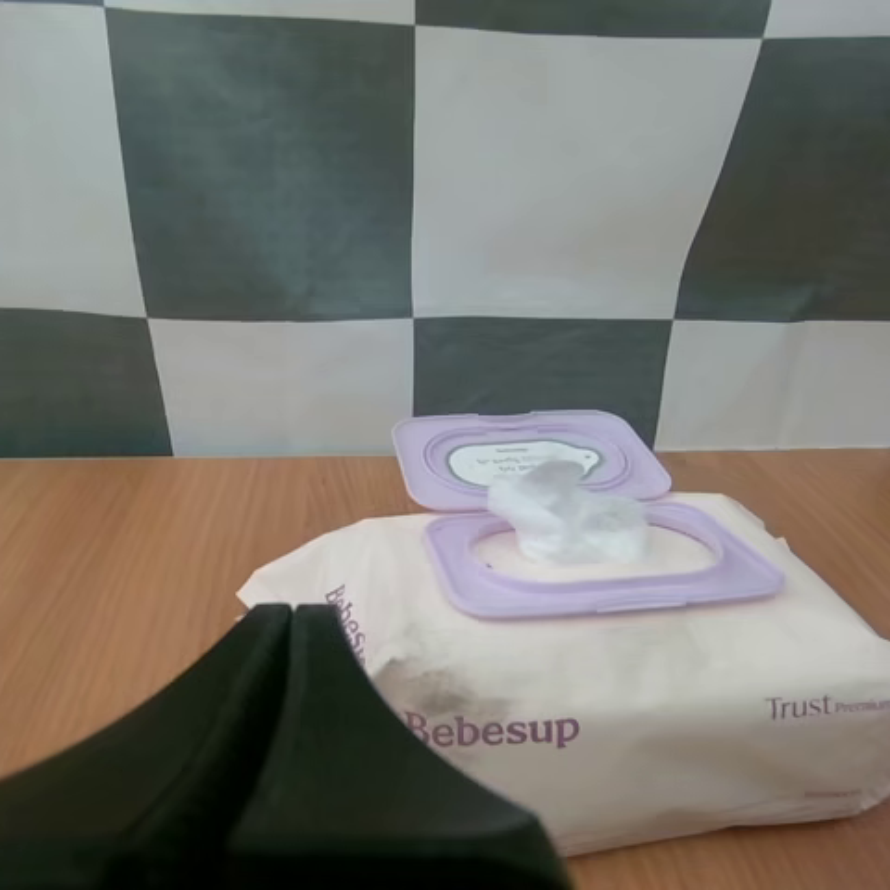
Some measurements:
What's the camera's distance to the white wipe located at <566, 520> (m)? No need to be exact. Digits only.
0.25
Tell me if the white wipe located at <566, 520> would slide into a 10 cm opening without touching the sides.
yes
